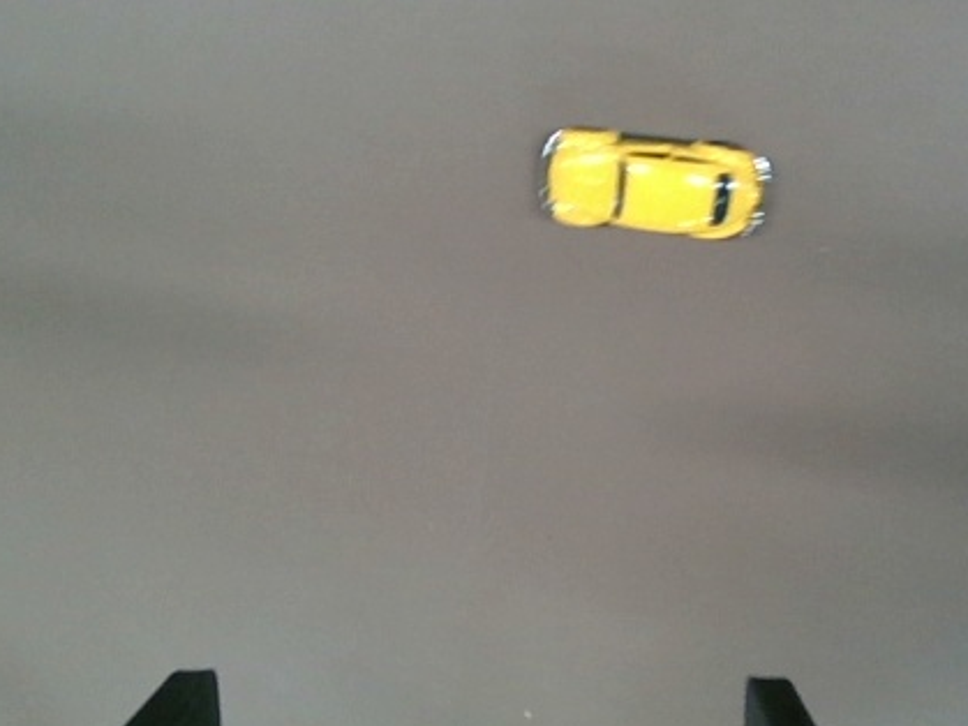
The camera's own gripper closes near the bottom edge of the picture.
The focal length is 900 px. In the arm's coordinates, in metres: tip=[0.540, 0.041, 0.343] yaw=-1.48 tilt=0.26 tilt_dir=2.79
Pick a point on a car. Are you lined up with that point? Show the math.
Car: at (606, 176)
Spot straight below the gripper: (594, 264)
Gap right in the picture ≈ 0.008 m
Gap up in the picture ≈ 0.051 m
Picture right, in the arm's axes = (cos(yaw), sin(yaw)) = (cos(-1.48), sin(-1.48)) = (0.091, -0.996)
Picture up, in the arm's axes = (-sin(yaw), cos(yaw)) = (0.996, 0.091)
Move = gap right · picture right + gap up · picture up = 0.008 · (0.091, -0.996) + 0.051 · (0.996, 0.091) = (0.052, -0.003) m
Goal = tip + move = (0.540, 0.041) + (0.052, -0.003) = (0.592, 0.038) m
Length of the move = √(0.052² + (-0.003)²) = 0.052 m
Lined up (within 0.02 m)? 0.052 ≥ 0.02, so no
